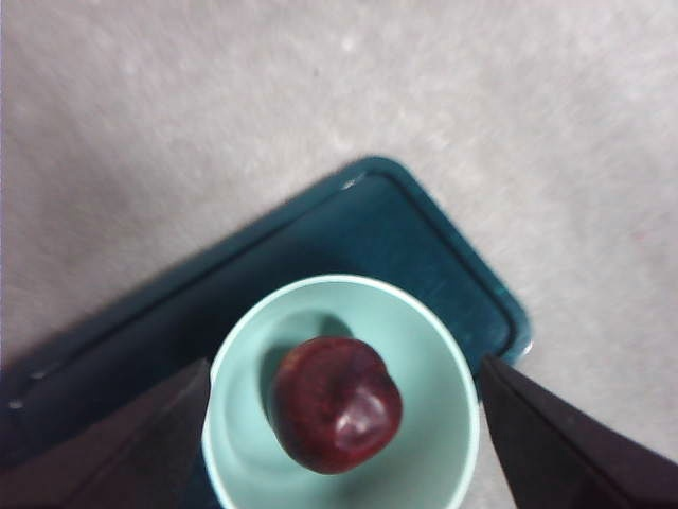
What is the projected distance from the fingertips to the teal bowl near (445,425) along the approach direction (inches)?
3.3 in forward.

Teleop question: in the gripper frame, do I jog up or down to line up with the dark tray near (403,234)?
It's down.

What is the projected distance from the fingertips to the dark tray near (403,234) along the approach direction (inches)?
7.5 in forward.

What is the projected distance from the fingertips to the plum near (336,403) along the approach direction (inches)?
2.8 in forward.

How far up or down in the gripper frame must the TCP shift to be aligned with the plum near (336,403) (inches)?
It's 2.5 in down.

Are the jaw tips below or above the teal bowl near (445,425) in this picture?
The jaw tips appear above the teal bowl near (445,425) in the picture.

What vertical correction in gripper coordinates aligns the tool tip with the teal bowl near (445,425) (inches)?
Move 3.4 in down.

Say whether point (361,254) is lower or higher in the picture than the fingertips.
In the picture, point (361,254) appears higher than the fingertips.

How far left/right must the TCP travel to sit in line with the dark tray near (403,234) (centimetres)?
Just about 3.5 cm to the right.

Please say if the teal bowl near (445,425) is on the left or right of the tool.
I'm going with right.

